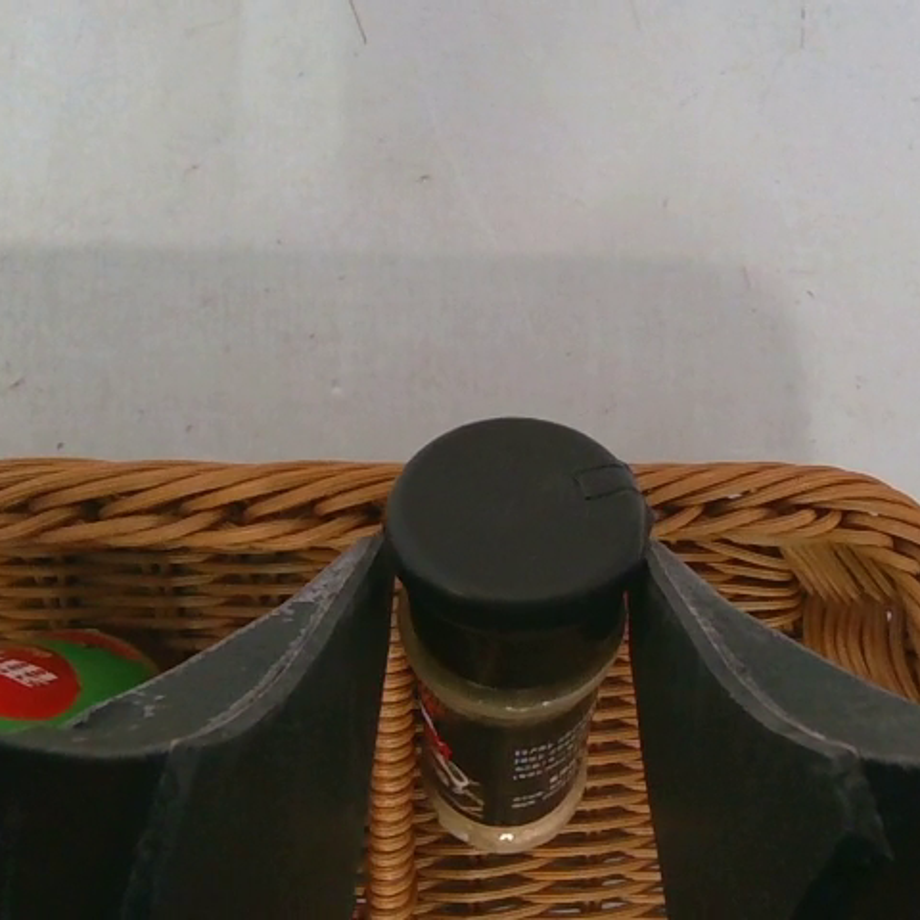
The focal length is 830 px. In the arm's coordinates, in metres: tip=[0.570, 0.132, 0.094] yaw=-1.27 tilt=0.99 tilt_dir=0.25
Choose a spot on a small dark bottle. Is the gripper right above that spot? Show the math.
Small dark bottle: pixel (518, 516)
Going straight down, the gripper lands at: (508, 553)
Gap right in the picture ≈ 0.001 m
Gap up in the picture ≈ 0.006 m
Picture right, in the arm's axes = (cos(yaw), sin(yaw)) = (cos(-1.27), sin(-1.27)) = (0.296, -0.955)
Picture up, in the arm's axes = (-sin(yaw), cos(yaw)) = (0.955, 0.296)
Move = gap right × picture right + gap up × picture up = 0.001 × (0.296, -0.955) + 0.006 × (0.955, 0.296) = (0.006, 0.001) m
New position = tip + move = (0.570, 0.132) + (0.006, 0.001) = (0.576, 0.133) m
Length of the move = √(0.006² + 0.001²) = 0.006 m
Lined up (within 0.02 m)? 0.006 < 0.02, so yes
